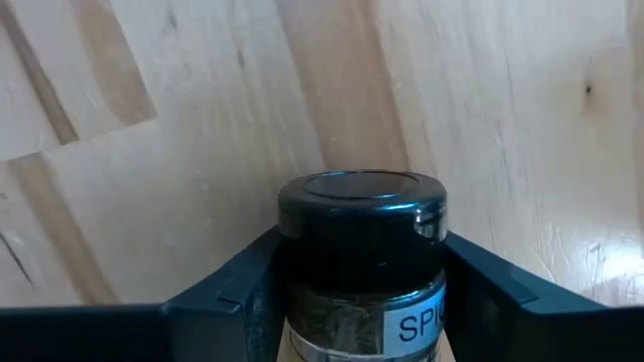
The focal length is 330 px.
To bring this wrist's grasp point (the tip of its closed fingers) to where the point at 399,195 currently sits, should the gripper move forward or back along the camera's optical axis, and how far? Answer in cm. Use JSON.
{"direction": "back", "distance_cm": 2.8}

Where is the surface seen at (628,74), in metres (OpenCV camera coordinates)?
(0.121, -0.043, 0.131)

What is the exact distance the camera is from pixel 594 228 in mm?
142

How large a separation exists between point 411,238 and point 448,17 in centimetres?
8.1

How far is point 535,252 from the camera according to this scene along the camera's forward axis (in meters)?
0.137

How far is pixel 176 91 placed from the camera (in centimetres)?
9.7

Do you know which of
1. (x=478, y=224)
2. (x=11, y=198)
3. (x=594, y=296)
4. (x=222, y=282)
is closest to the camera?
(x=222, y=282)

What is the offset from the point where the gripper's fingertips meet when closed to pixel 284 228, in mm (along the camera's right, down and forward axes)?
(-22, -7, -26)

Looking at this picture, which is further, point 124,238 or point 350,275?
point 124,238

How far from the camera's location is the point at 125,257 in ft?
0.335

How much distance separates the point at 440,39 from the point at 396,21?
0.055 feet

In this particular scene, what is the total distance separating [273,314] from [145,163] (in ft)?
0.197

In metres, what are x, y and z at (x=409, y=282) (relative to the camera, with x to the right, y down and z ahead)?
(0.019, 0.023, 0.075)

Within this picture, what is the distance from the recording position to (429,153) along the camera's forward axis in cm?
11.8

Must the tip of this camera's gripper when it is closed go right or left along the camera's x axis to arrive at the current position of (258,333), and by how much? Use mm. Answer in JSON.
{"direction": "left", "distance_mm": 25}

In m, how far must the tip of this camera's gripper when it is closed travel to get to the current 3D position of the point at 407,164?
0.032

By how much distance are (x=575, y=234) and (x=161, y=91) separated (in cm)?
17.0

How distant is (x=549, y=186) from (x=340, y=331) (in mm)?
110

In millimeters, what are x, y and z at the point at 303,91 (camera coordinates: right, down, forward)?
(-8, -29, 105)

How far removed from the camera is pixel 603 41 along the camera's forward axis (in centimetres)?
12.6

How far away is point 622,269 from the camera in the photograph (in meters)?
0.150

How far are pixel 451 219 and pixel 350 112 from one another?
0.057m

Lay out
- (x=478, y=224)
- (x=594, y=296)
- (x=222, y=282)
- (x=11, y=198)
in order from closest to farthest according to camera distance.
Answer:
(x=222, y=282)
(x=11, y=198)
(x=478, y=224)
(x=594, y=296)

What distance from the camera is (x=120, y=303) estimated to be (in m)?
0.104

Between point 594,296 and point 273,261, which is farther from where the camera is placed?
point 594,296

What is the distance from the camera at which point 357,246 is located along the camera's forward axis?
72mm

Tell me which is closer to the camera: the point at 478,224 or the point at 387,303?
the point at 387,303
